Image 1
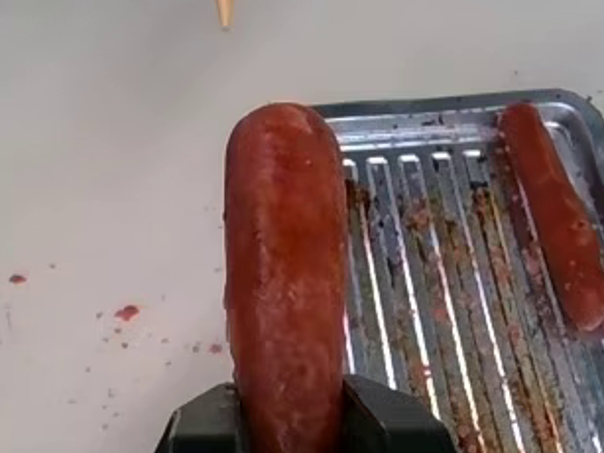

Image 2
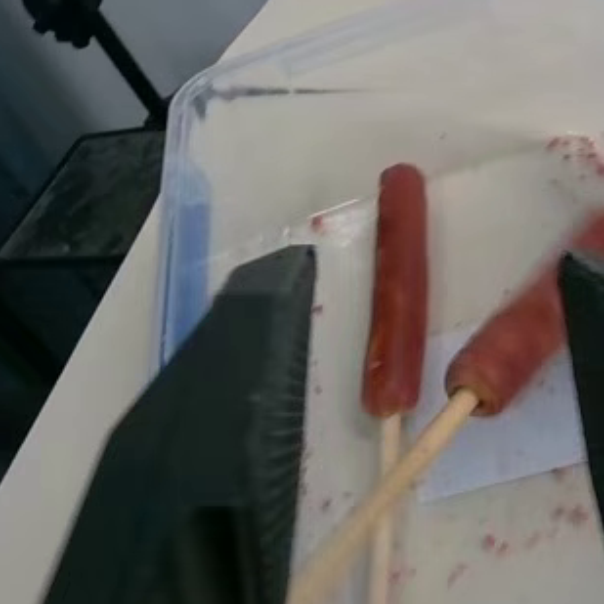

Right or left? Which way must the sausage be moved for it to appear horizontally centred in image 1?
Left.
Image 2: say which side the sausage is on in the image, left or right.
Right.
